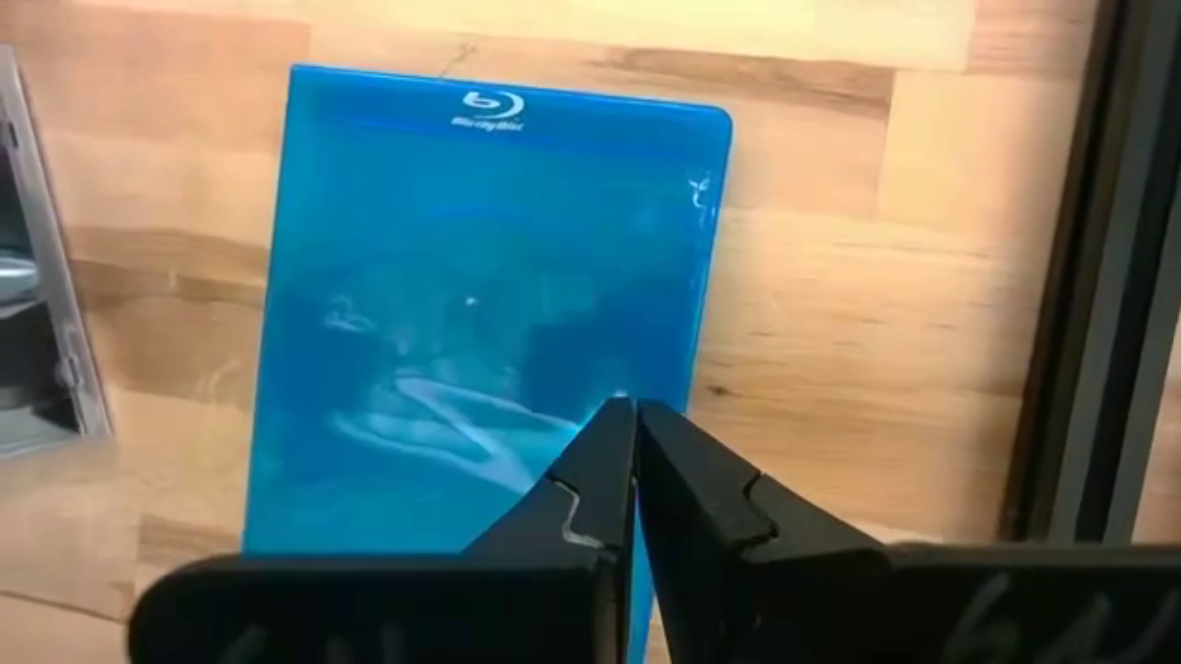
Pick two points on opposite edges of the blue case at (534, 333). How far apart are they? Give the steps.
True size ≈ 13.7 cm
Edges: (266, 306), (695, 350)
Size in pixels = √((695 − 266)² + (350 − 306)²) = 431 px
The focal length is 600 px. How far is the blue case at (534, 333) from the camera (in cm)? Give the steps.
Depth = focal length × true size / size in pixels = 600 × 13.7 / 431 = 19.1 cm
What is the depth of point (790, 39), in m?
0.172
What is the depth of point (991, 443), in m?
0.171
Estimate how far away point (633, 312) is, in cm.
17.3
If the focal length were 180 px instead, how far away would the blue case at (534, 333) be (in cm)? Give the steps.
Depth = focal length × true size / size in pixels = 180 × 13.7 / 431 = 5.7 cm
